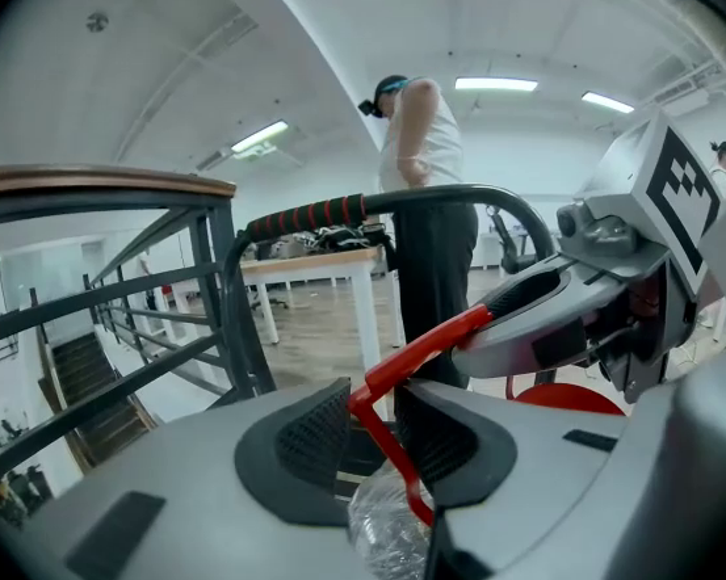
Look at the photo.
What's the distance to pixel <477, 192> from the camera position?
0.21 metres

Give me the range from the camera to pixel <356, 118>.
1.75 metres

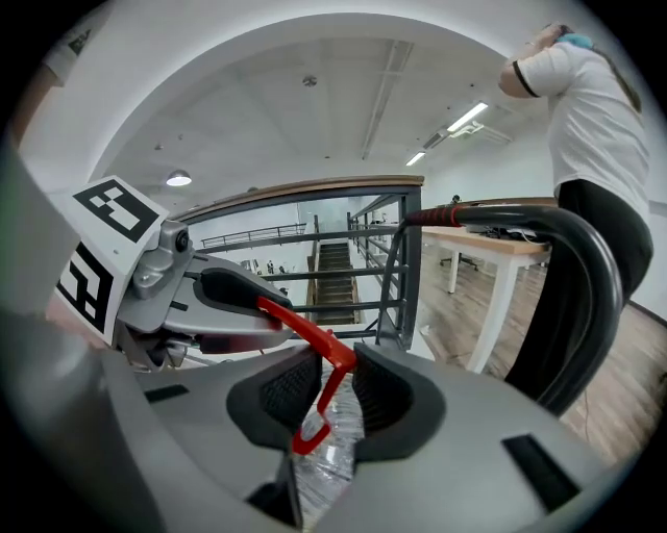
What's the distance to pixel <402, 281> from the camera position?
0.86 metres

Give me the range from the camera to pixel <328, 206>.
6.90 metres

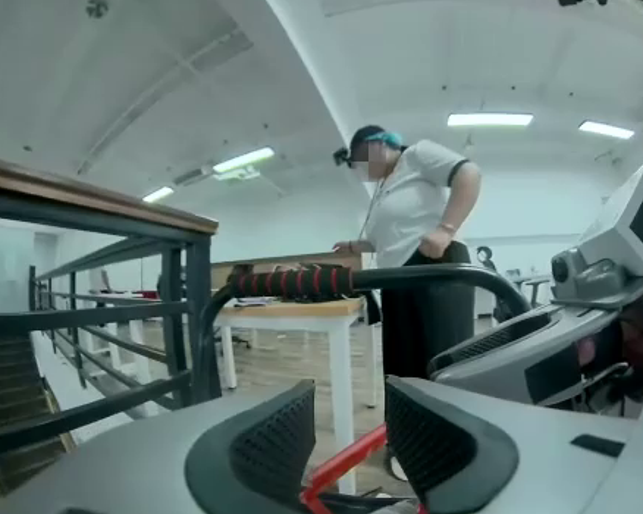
What's the distance to pixel <407, 131> from the camera position?
3.45 metres

Give me the range from the camera to pixel <238, 191>.
5.32 metres

